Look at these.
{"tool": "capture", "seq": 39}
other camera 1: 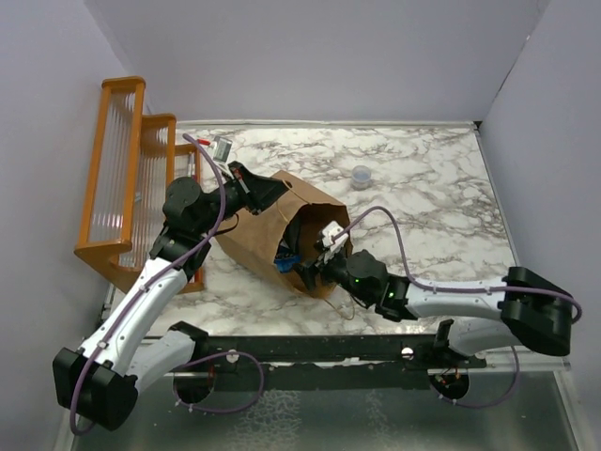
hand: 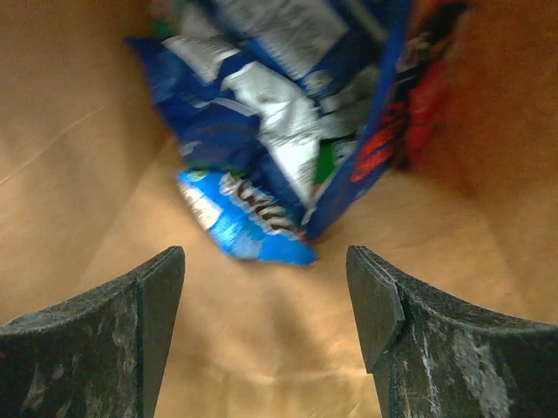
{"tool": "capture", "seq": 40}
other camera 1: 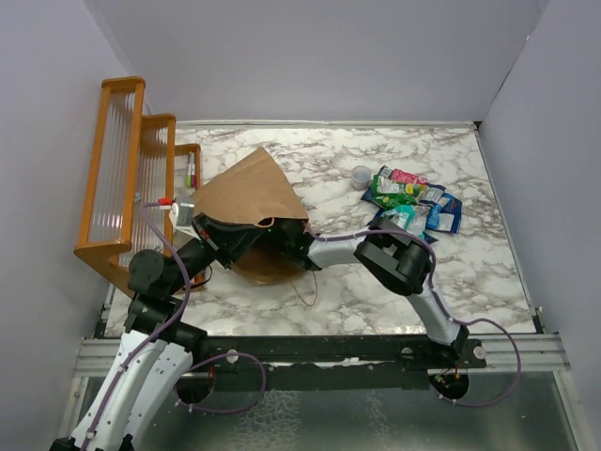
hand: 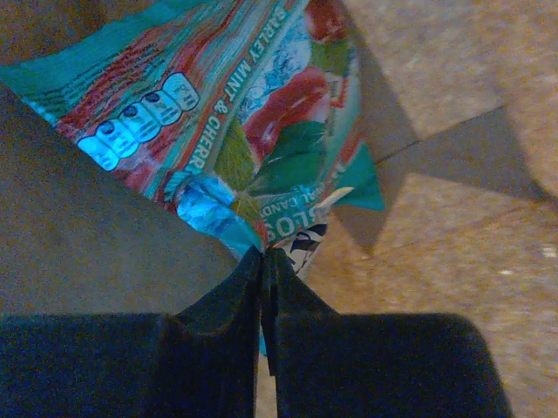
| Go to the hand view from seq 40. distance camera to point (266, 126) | 16.2 centimeters |
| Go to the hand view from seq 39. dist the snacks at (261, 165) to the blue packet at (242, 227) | 5.1 centimeters |
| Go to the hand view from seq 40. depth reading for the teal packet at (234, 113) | 15.4 centimeters |
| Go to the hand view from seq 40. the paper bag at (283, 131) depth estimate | 16.8 centimeters |
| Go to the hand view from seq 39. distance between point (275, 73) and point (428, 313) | 19.3 centimeters |
